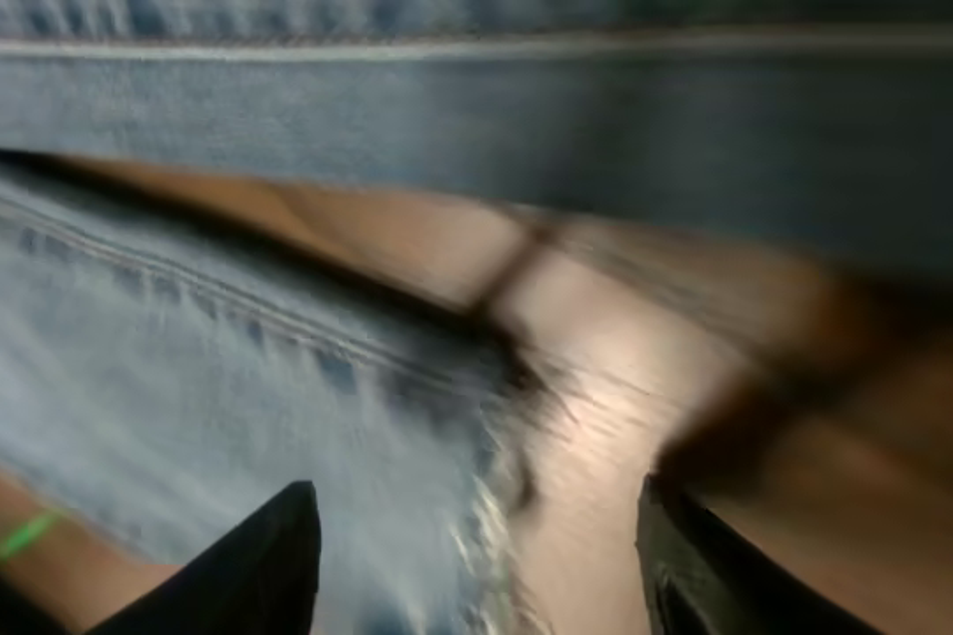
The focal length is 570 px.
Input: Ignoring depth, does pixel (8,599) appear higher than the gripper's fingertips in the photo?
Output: No.
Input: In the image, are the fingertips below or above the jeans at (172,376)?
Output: In the image, the fingertips are below the jeans at (172,376).
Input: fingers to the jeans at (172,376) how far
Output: Distance is 9.5 centimetres.
